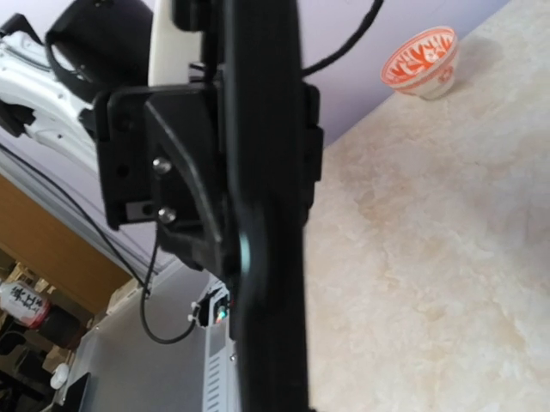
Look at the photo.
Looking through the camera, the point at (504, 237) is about 13.5 in away.
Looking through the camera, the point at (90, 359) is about 31.0 in away.
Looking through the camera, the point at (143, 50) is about 9.0 in away.
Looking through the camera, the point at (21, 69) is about 14.0 in away.
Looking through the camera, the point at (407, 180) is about 19.2 in away.
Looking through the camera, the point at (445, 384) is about 11.6 in away.
